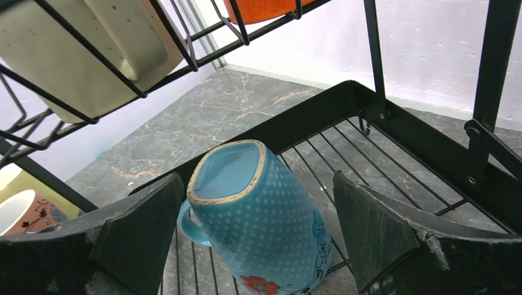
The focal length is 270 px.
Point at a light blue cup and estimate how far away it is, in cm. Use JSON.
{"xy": [263, 228], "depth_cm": 15.1}
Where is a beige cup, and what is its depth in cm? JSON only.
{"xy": [18, 181], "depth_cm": 35.2}
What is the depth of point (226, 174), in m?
0.162
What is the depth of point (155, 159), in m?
0.468
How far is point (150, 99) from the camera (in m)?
0.664
